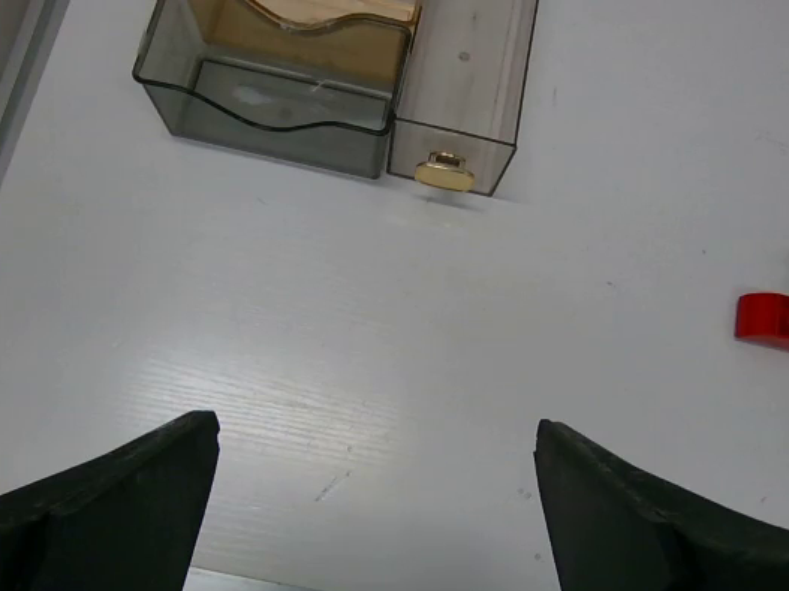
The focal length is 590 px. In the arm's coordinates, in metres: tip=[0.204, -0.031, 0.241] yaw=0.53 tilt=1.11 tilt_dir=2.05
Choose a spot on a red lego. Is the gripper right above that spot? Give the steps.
Red lego: pixel (774, 320)
Where the gripper would land: (353, 471)
Offset right in the picture ≈ 0.282 m
Offset up in the picture ≈ 0.101 m
Picture right, in the arm's axes = (cos(yaw), sin(yaw)) = (cos(0.53), sin(0.53)) = (0.863, 0.506)
Picture up, in the arm's axes = (-sin(yaw), cos(yaw)) = (-0.506, 0.863)
Move = offset right × picture right + offset up × picture up = 0.282 × (0.863, 0.506) + 0.101 × (-0.506, 0.863) = (0.192, 0.230) m
New position = tip + move = (0.204, -0.031) + (0.192, 0.230) = (0.396, 0.199) m
Distance to move = √(0.192² + 0.230²) = 0.300 m
Lined up (within 0.02 m)? 0.300 ≥ 0.02, so no
